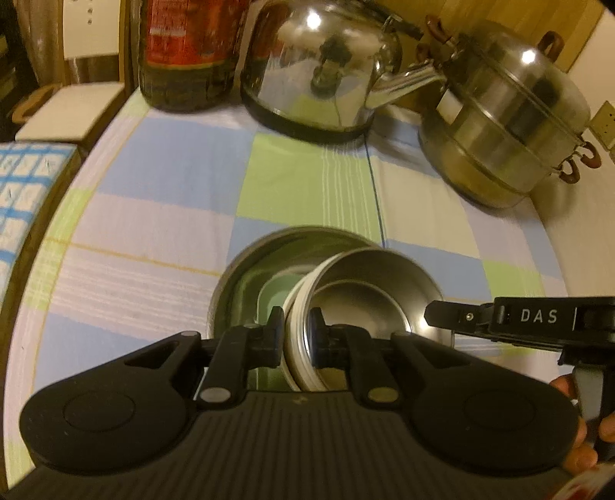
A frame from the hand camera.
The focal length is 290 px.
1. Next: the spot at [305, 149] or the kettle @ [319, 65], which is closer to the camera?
the kettle @ [319, 65]
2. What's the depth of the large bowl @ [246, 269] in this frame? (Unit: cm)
24.2 centimetres
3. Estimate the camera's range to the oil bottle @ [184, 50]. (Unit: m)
0.282 metres
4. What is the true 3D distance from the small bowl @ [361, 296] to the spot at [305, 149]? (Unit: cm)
25.5 centimetres
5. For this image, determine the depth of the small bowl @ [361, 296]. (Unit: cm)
20.2 centimetres
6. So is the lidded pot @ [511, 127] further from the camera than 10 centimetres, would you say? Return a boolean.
true
